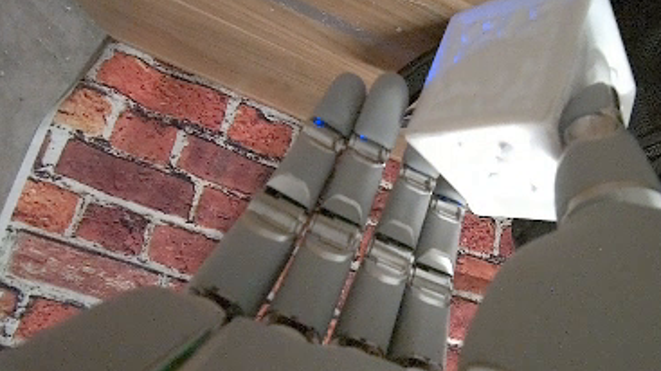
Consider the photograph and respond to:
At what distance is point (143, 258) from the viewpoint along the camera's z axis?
0.653m

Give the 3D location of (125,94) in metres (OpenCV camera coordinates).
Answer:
(-0.288, -0.114, 0.677)

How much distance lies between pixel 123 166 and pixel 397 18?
47.3cm

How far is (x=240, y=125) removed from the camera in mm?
690

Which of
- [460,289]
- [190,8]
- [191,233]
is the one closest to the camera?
[190,8]

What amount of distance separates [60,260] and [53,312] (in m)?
0.068

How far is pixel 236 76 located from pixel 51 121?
24.8 centimetres

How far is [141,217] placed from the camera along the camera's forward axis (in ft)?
2.167

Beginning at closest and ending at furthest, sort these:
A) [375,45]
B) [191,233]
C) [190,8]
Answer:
[375,45] < [190,8] < [191,233]

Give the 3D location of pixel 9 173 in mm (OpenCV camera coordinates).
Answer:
(-401, -5, 610)

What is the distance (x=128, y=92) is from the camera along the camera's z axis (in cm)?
67.8

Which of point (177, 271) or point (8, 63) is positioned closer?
point (8, 63)

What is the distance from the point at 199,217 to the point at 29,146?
0.213m

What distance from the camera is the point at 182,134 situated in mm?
680

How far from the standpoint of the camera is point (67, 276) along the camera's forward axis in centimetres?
63.4

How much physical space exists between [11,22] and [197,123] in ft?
0.699

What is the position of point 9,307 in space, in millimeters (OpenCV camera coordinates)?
(-424, 159, 617)

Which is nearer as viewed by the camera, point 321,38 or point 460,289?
point 321,38

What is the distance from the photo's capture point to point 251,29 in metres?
0.502

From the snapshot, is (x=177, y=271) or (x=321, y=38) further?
(x=177, y=271)

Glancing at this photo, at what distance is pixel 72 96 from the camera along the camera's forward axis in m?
0.647

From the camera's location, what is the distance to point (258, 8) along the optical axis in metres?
0.458

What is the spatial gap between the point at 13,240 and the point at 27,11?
0.270 meters
